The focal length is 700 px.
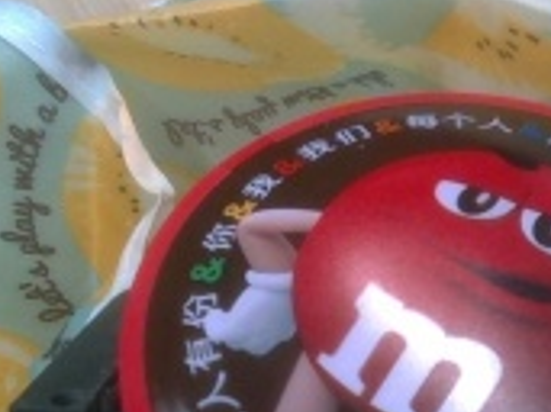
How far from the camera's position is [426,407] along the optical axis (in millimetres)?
64

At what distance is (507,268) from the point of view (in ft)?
0.236

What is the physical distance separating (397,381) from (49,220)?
0.078m

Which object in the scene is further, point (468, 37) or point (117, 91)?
point (117, 91)

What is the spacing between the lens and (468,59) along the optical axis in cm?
8.8

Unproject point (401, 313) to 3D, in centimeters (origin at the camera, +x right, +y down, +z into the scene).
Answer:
(1.3, 1.1, 7.0)

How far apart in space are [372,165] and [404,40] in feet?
0.088

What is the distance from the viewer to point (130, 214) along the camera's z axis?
12.5 cm

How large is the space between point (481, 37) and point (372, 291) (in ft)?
0.137

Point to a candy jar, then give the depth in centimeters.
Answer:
(475, 368), 6.5 centimeters

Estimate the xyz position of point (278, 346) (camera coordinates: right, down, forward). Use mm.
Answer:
(0, 14, 71)

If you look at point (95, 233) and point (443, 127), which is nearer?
point (443, 127)

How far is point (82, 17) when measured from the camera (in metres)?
0.243

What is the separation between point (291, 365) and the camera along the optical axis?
6.9 cm

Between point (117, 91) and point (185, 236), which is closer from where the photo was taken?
point (185, 236)

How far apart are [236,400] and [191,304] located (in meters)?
0.013

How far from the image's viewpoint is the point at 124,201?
12.5 cm

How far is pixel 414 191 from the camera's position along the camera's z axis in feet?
0.261
